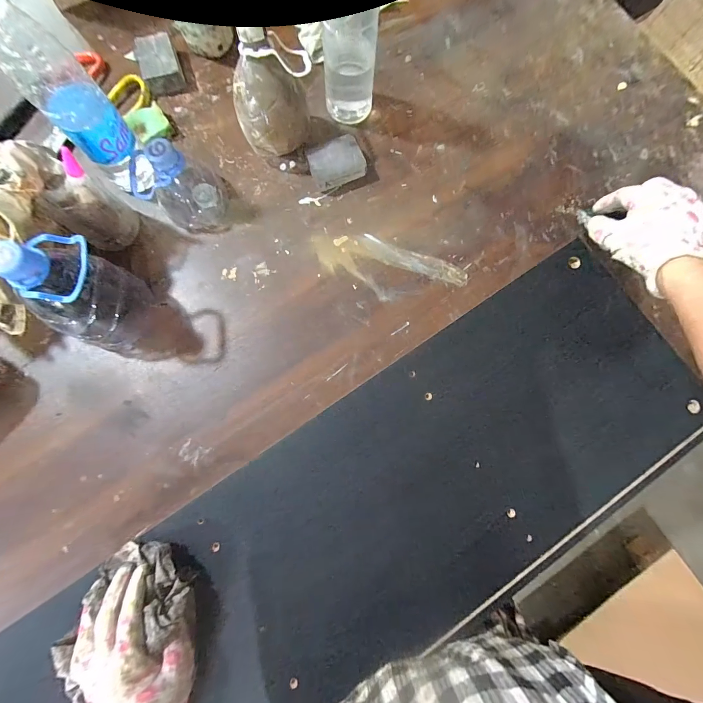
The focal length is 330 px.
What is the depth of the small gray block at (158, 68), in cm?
44.9
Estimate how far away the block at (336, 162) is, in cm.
43.4
